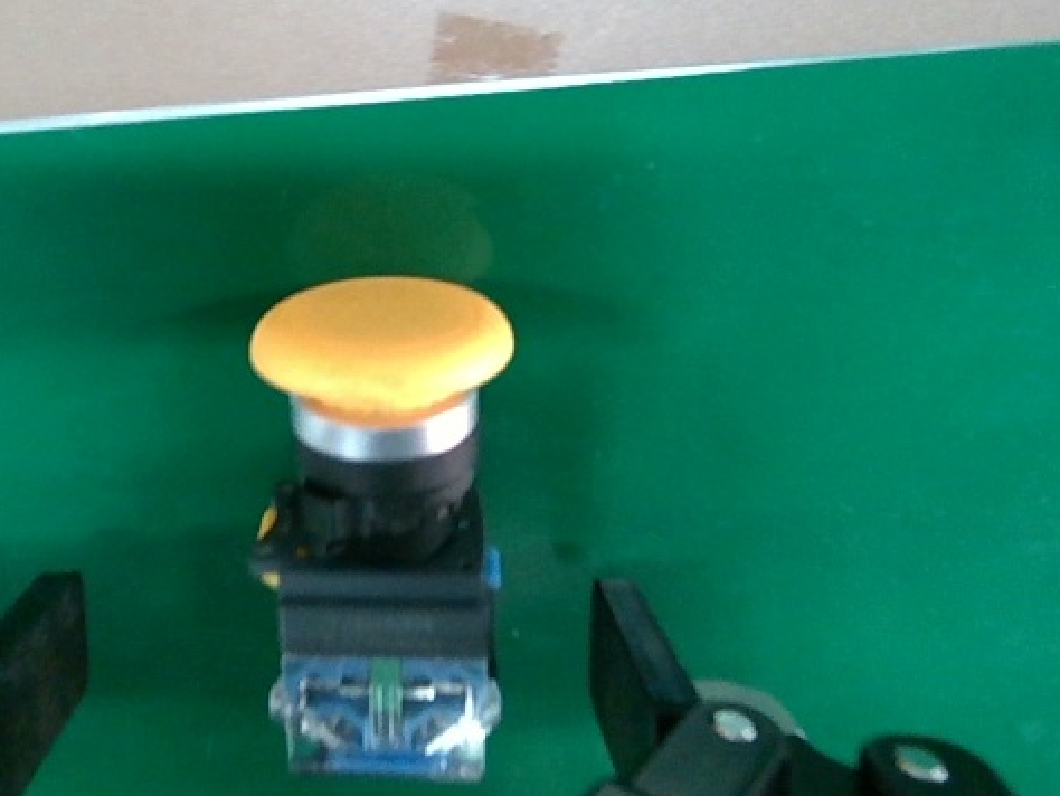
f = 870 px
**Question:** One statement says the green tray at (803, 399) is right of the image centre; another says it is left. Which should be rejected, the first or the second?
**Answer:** The second.

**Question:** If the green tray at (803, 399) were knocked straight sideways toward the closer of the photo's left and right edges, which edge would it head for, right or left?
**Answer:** Right.

